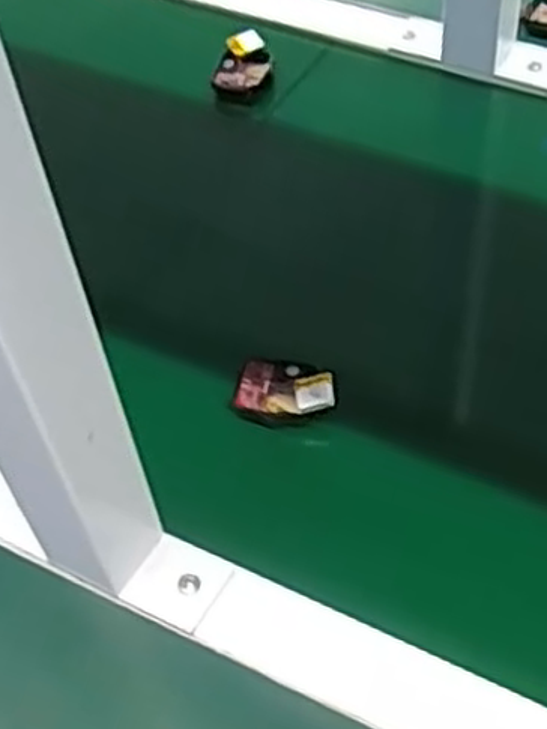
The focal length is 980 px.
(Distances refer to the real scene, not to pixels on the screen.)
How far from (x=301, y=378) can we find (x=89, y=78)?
0.896 ft

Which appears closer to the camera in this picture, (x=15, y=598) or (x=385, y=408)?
(x=15, y=598)

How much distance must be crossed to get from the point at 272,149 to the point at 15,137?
42.6 cm

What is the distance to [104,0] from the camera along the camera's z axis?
66.0cm

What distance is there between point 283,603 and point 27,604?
0.116 metres

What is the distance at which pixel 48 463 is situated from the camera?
0.367 meters

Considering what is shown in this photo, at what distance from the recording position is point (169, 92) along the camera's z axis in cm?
68.0

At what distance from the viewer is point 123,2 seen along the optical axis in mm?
668

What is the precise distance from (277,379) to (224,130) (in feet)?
0.804

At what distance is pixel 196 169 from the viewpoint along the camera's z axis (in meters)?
0.692

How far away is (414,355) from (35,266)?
20.26 inches

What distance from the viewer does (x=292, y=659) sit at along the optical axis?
41.8 cm

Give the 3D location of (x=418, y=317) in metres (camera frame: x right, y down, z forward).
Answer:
(0.115, -0.035, 0.780)

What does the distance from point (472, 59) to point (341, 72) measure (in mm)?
90

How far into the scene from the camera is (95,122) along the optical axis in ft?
2.168

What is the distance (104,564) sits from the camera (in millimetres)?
422

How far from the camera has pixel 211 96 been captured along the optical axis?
2.267 feet

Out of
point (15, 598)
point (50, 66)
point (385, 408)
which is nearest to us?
point (15, 598)

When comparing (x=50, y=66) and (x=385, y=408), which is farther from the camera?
(x=385, y=408)

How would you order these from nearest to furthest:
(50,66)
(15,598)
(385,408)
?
(15,598) → (50,66) → (385,408)

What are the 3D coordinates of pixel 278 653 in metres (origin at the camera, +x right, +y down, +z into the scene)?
(0.002, 0.127, 0.420)

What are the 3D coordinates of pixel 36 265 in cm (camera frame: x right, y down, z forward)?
(-7.4, -3.0, 31.8)
